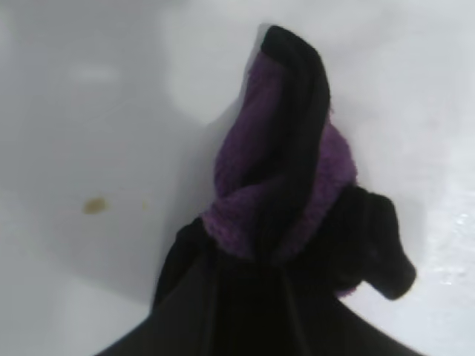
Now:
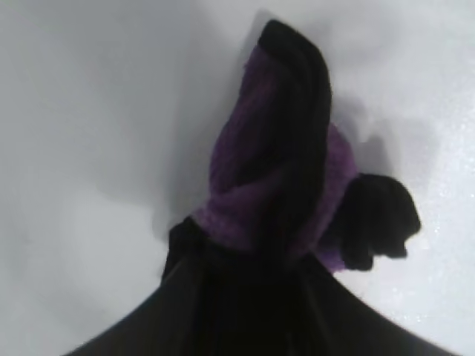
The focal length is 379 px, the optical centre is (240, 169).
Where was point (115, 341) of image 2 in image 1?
on the gripper
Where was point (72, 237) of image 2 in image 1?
out of view
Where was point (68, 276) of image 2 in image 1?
out of view
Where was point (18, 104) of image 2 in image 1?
out of view
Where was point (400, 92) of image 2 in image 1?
hidden
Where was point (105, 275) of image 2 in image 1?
out of view
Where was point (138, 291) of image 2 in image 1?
out of view
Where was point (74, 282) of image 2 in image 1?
out of view
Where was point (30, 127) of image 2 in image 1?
out of view
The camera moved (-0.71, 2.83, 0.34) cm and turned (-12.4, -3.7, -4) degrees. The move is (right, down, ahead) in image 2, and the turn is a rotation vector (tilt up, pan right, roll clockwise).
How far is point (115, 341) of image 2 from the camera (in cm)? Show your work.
Match in image 1: it moves with the camera, so can't triangulate
Estimated depth ≈ 6.7 cm
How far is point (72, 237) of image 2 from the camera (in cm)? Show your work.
Match in image 1: out of view, so can't triangulate
Estimated depth ≈ 17.8 cm
